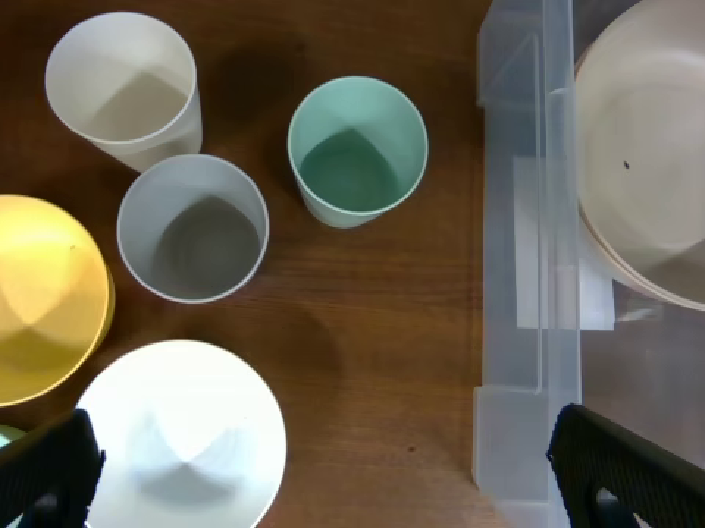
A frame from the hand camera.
side-to-side offset of the container at (679,358) from fingertips
Reply in plain English.
=> Around 251 mm to the right.
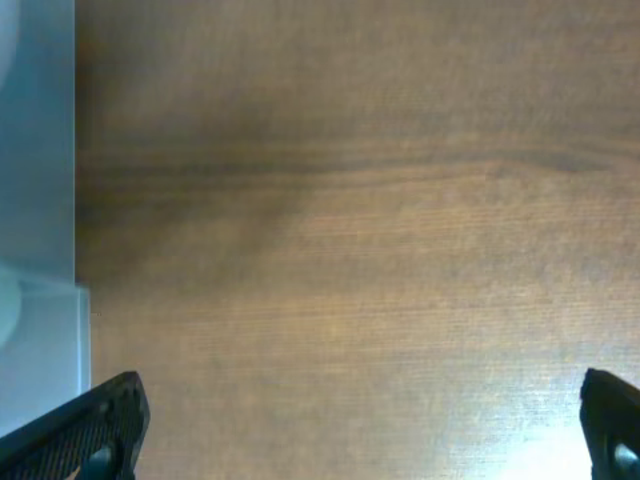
side-to-side offset of the container at (8,302) from fingertips
Reply in plain English.
=> Around 157 mm to the left.
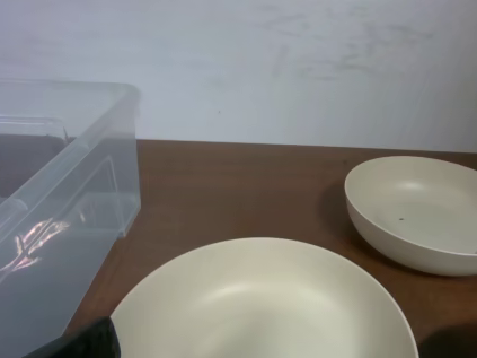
side-to-side offset of the container at (40,202) from fingertips
Reply in plain English.
=> Around 157 mm to the left.
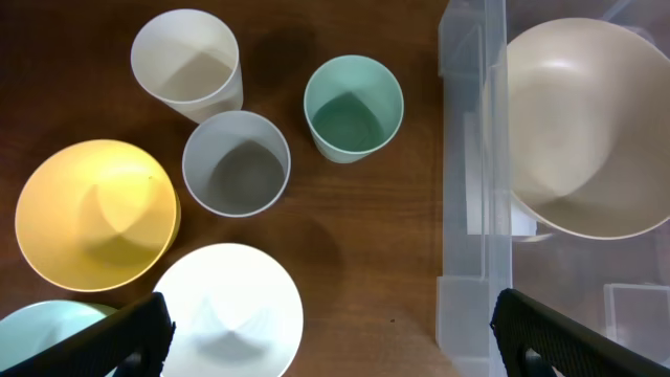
side-to-side offset of the container at (597,279) from fingertips
Reply in plain English.
=> Around 263 mm to the right.
